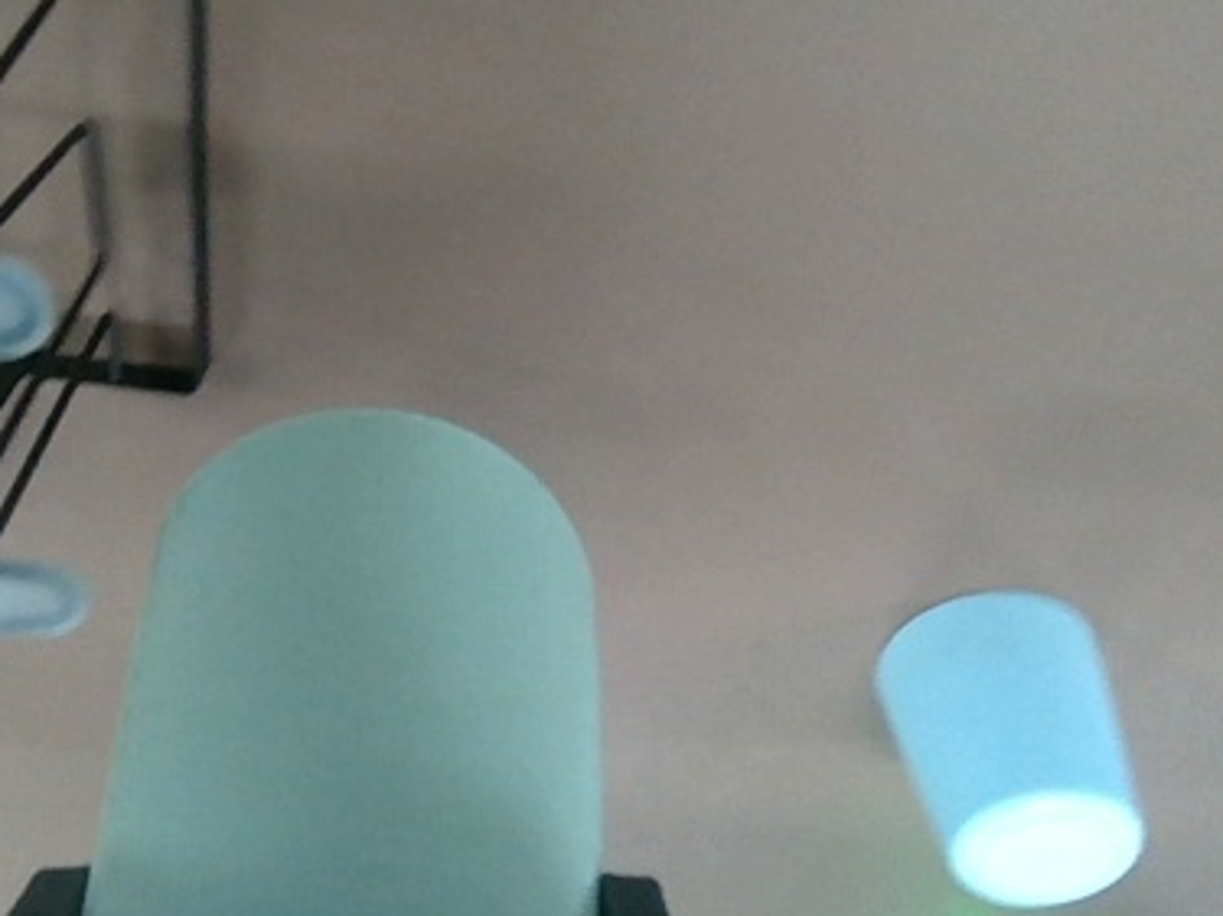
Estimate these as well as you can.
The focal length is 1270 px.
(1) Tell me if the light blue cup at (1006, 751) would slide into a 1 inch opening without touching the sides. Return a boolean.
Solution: false
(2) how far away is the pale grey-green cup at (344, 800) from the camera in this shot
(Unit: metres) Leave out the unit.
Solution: 0.132
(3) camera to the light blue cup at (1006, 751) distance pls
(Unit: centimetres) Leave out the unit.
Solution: 39.5
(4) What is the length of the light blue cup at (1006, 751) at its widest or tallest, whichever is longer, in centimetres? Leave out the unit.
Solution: 10.3
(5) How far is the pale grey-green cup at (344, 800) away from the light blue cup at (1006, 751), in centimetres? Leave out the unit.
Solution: 32.8
